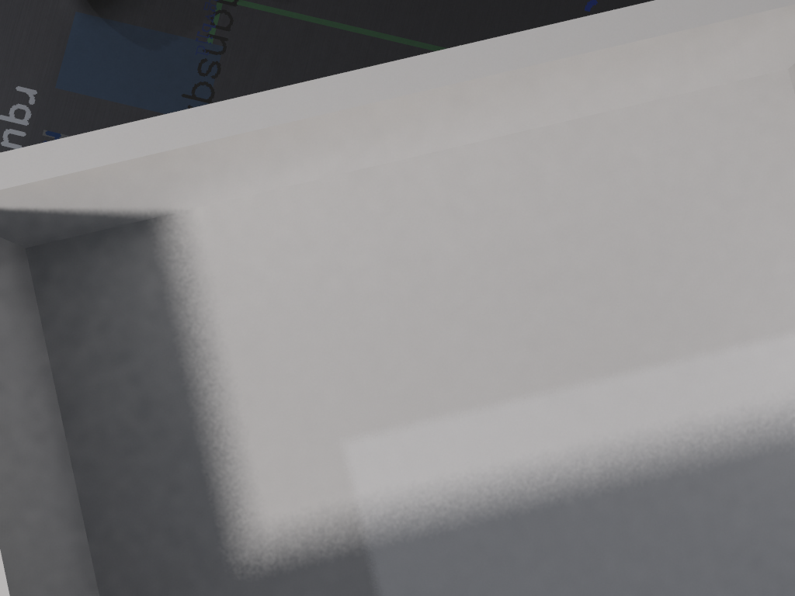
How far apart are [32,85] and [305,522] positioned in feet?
0.453

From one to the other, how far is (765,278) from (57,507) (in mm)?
190

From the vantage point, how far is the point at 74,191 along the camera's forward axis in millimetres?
272

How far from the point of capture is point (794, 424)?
31.8 centimetres

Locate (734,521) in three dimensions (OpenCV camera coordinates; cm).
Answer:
(8.7, 5.8, 31.6)

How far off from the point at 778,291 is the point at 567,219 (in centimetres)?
5.8

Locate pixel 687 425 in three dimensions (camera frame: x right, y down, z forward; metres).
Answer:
(0.076, 0.033, 0.318)

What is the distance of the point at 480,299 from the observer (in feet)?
1.053

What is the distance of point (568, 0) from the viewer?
0.331m

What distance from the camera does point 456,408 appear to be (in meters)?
0.318

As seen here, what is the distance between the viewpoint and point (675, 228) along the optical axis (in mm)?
323

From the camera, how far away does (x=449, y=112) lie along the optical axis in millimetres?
284

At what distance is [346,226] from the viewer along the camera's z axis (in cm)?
32.3

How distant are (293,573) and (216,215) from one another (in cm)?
9.6

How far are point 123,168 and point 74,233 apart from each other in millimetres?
63

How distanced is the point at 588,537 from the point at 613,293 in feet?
0.209

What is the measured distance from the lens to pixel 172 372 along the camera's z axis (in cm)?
31.9

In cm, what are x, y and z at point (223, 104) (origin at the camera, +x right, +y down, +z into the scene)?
(-3.7, -4.1, 25.8)
